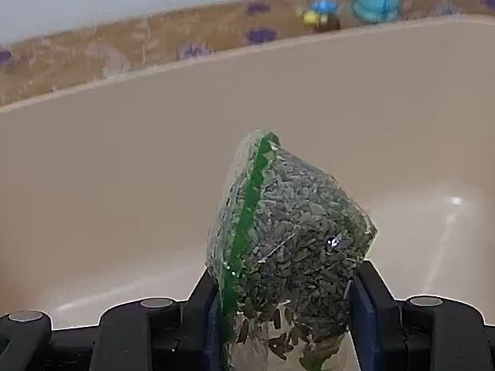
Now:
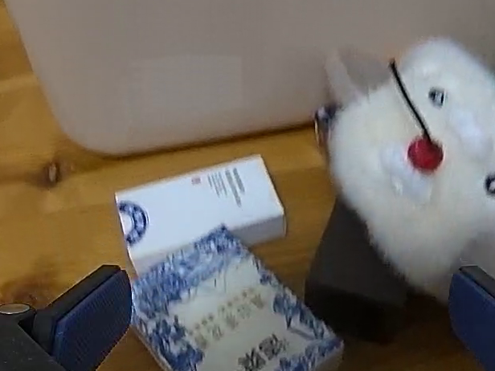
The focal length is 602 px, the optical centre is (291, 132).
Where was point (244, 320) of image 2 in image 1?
out of view
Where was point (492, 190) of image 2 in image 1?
out of view
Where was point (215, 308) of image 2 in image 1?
out of view
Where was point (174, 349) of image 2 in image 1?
out of view
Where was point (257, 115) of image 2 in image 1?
out of view
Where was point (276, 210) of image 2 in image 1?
out of view
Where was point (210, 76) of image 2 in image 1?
out of view
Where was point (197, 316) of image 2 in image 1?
out of view
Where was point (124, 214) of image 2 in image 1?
out of view
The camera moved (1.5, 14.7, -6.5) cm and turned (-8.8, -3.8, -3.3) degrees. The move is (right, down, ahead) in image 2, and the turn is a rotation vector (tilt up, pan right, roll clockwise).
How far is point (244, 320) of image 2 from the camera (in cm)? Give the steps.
Same point in image 1: out of view, so can't triangulate
Depth ≈ 18.2 cm
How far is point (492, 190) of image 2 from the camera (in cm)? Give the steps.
Same point in image 1: out of view, so can't triangulate
Depth ≈ 17.2 cm
